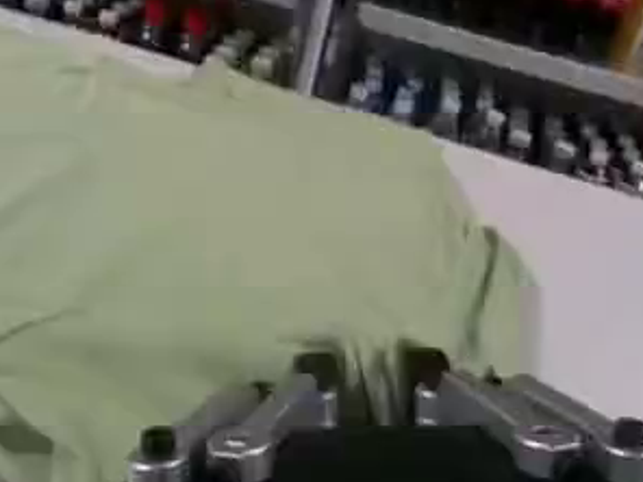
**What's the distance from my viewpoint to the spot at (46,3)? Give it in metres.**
The spot at (46,3) sits about 1.326 m away.

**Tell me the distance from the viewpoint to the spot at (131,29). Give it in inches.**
It's about 52.2 in away.

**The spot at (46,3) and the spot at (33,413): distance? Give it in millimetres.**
Best guess: 1269 mm.

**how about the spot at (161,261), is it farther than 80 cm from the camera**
No

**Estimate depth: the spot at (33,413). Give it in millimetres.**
The camera is 232 mm from the spot at (33,413).

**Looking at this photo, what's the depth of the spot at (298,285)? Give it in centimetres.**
Close to 33.7 cm.

